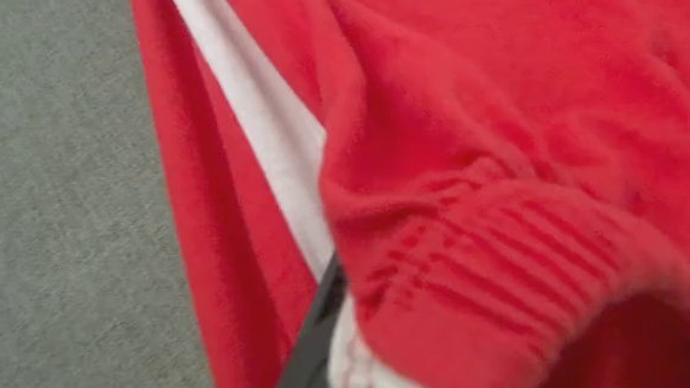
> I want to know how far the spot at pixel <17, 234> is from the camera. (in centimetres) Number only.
19.8
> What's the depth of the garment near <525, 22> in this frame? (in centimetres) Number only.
17.7
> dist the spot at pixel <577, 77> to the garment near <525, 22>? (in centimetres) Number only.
2.6
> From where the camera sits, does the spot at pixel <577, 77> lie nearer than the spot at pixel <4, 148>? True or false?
True.
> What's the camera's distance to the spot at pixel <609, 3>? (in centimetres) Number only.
17.0
